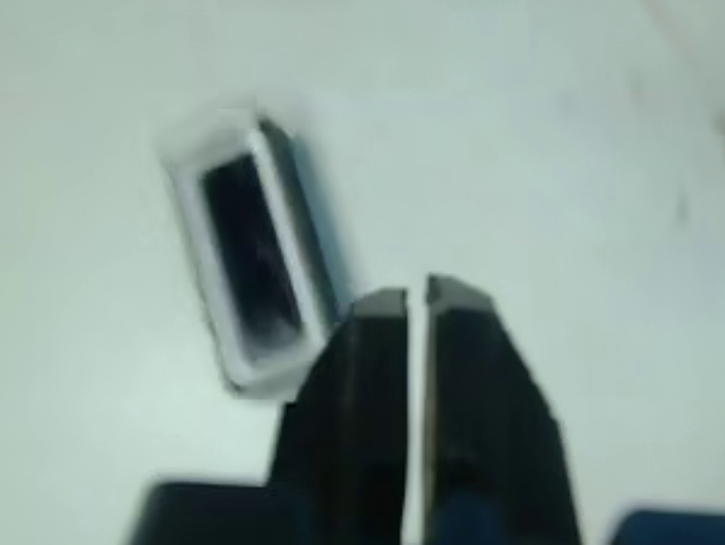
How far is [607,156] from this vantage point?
11.10 inches

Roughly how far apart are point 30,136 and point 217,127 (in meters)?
0.134

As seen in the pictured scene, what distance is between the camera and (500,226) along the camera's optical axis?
293 mm

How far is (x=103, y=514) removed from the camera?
1.105 feet

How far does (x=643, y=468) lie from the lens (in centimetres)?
25.0

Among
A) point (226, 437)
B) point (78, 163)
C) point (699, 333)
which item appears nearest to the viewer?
point (699, 333)

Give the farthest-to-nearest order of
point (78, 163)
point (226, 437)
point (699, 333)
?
point (78, 163), point (226, 437), point (699, 333)

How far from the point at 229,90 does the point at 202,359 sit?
13.0 cm

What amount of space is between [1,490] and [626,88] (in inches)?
13.60

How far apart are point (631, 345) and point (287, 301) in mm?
141

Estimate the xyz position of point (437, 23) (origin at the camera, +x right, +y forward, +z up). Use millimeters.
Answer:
(33, 323, 107)

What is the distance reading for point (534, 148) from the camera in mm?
294

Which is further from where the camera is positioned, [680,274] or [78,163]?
[78,163]

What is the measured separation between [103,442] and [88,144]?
0.155 meters

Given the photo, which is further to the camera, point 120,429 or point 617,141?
point 120,429

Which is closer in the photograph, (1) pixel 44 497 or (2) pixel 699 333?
(2) pixel 699 333

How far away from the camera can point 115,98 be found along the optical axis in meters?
0.392

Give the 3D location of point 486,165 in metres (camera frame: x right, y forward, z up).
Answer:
(0.051, 0.301, 0.044)

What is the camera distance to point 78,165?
39.2 centimetres

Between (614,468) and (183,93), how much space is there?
271mm

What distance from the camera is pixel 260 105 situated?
0.354 m

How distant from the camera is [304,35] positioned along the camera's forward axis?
13.77 inches

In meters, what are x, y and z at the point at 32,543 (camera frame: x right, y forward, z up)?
(-0.161, 0.346, -0.132)
